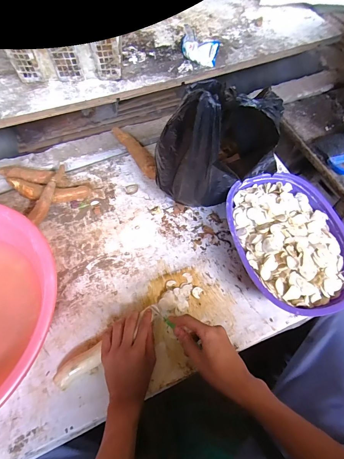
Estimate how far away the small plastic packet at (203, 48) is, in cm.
86.0
